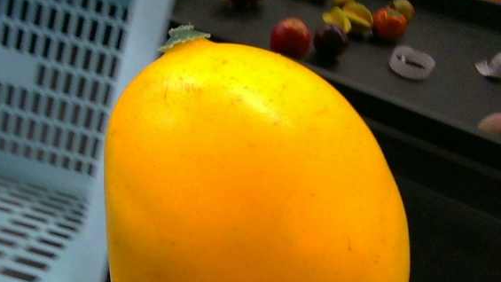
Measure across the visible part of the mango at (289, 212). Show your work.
Physical size ≈ 5.7 cm
Edge pixels: (106, 212), (404, 212)
Size in pixels = 404 - 106 = 298 px
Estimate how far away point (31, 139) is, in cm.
37.1
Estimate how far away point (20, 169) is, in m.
0.379
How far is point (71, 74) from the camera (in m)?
0.354
